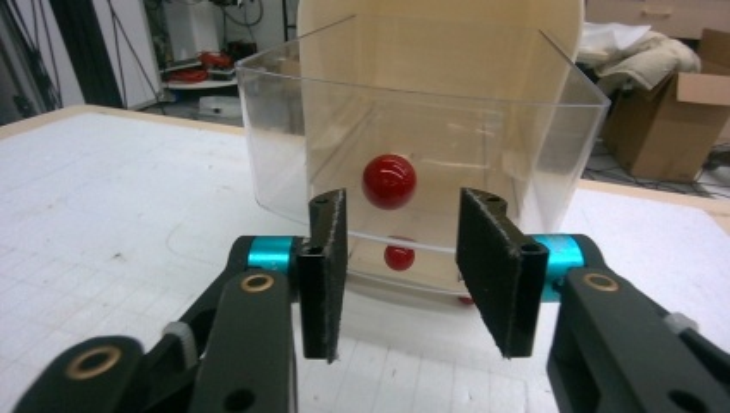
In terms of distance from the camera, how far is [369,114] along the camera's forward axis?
135 mm

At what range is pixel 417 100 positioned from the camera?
0.13m

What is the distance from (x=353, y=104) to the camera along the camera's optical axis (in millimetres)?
134

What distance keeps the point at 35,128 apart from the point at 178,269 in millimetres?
394

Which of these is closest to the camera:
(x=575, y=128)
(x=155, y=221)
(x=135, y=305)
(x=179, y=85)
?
(x=575, y=128)

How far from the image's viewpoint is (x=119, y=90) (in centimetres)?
120.1

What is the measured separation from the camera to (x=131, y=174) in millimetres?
389

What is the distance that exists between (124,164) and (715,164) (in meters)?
2.45

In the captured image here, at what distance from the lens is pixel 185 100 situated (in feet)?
8.11

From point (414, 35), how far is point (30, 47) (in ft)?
3.87

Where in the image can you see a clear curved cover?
(284, 129)

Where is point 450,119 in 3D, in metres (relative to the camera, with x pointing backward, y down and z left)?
(-0.129, -0.030, -0.030)

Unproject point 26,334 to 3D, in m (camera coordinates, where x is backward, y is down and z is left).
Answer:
(-0.218, 0.075, 0.198)

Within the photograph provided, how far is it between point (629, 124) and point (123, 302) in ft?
7.46

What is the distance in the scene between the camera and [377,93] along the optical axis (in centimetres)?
13.0

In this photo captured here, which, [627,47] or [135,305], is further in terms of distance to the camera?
[627,47]

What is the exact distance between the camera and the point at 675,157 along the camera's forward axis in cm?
171.8

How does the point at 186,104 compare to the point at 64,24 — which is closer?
the point at 64,24
